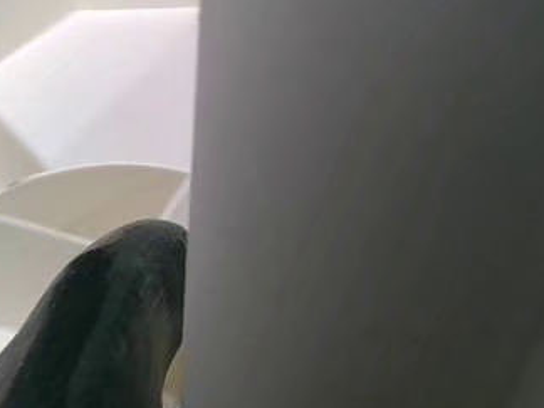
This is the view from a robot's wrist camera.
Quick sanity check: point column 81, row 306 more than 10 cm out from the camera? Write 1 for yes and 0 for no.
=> 0
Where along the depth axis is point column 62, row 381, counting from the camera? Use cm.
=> roughly 6.1 cm
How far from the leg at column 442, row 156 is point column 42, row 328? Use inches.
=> roughly 1.6 in
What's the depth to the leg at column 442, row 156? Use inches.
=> roughly 1.9 in
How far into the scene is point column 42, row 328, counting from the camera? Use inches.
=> roughly 2.6 in
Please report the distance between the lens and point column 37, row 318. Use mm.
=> roughly 68 mm
